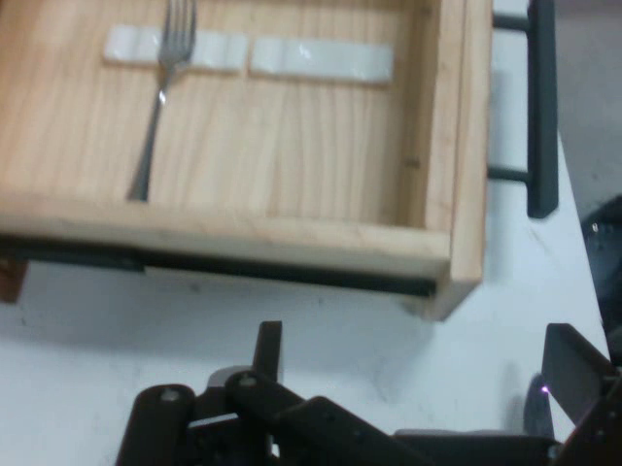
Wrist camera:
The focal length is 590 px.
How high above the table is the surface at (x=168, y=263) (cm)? approx. 4.9 centimetres
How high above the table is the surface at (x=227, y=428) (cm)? approx. 26.0 centimetres
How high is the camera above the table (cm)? approx. 38.8 centimetres
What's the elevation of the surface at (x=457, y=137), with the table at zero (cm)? approx. 9.8 centimetres
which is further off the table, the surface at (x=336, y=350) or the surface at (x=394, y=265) the surface at (x=394, y=265)
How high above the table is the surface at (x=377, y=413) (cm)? approx. 0.0 centimetres
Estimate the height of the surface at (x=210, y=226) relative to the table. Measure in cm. approx. 9.8 centimetres
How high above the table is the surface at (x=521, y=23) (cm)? approx. 4.4 centimetres
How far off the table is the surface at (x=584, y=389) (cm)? approx. 23.9 centimetres
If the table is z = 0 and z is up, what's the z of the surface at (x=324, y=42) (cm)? approx. 1.8 centimetres
